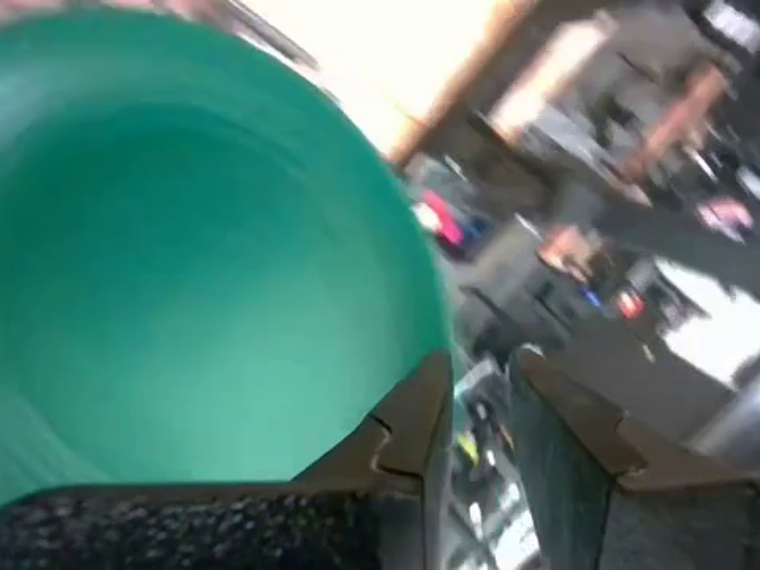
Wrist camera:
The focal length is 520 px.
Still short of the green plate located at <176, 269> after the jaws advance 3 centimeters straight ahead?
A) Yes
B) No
A) Yes
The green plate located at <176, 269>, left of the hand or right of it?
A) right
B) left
B) left
